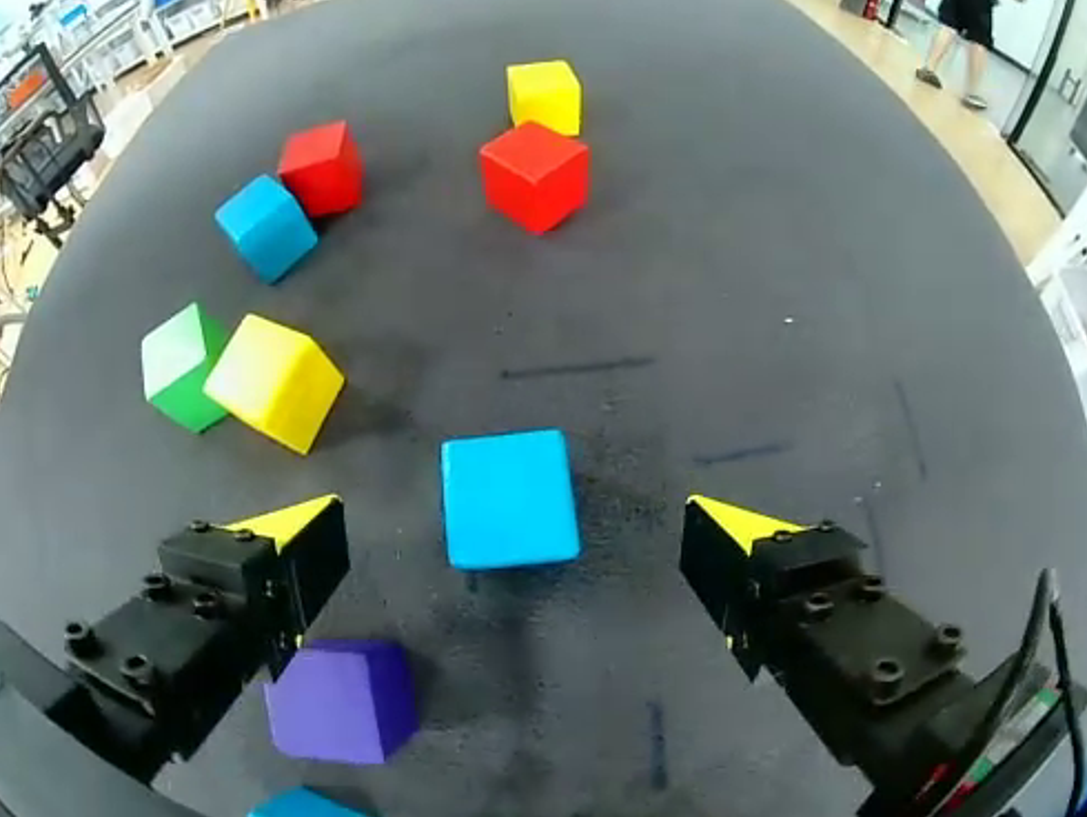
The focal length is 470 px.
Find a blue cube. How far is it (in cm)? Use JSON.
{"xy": [506, 496], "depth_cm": 10.4}
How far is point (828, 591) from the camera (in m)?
0.057
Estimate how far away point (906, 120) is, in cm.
24.2
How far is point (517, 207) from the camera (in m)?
0.180
